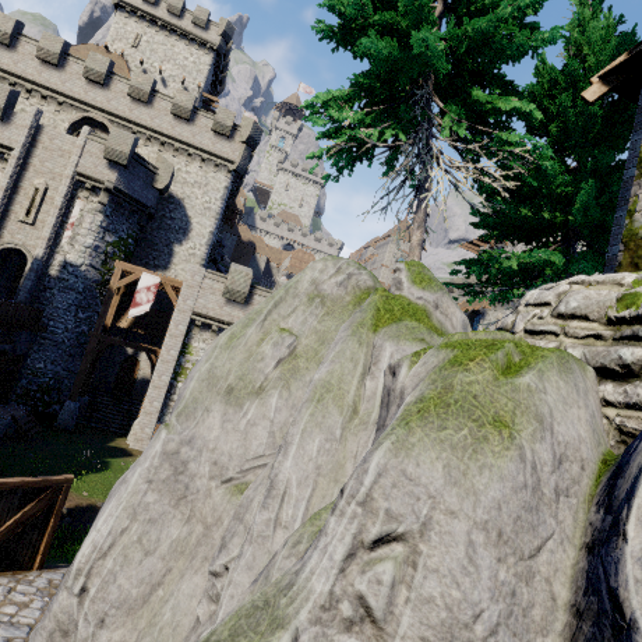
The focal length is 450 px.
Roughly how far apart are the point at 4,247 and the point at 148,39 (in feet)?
98.0

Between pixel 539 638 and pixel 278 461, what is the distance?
258 cm

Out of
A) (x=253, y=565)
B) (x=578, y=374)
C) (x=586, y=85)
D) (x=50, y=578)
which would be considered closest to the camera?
(x=578, y=374)

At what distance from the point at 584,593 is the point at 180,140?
1371 inches

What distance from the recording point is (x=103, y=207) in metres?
26.8

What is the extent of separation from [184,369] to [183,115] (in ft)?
61.0

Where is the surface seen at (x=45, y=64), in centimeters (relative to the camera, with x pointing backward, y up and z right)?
(-2925, 1729, -1863)

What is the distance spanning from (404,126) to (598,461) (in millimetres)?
8194

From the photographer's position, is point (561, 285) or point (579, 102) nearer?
point (561, 285)

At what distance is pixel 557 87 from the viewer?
11.1 meters

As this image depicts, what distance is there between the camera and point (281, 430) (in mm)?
5523

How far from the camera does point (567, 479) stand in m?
2.40

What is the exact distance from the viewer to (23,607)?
24.0 ft

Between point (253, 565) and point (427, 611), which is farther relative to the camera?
point (253, 565)

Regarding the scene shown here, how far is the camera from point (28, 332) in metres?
24.1

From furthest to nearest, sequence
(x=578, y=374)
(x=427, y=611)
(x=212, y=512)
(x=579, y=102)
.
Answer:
(x=579, y=102) > (x=212, y=512) > (x=578, y=374) > (x=427, y=611)

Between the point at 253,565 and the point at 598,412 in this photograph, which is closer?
the point at 598,412

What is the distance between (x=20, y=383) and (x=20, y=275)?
833 cm

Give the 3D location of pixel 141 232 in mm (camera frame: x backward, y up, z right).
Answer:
(-31037, 6294, -12729)

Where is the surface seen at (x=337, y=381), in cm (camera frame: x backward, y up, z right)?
(-475, -64, 16)

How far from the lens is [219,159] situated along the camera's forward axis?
3265 centimetres

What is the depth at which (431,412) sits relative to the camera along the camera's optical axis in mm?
2462

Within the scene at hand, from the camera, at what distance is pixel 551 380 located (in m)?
2.73
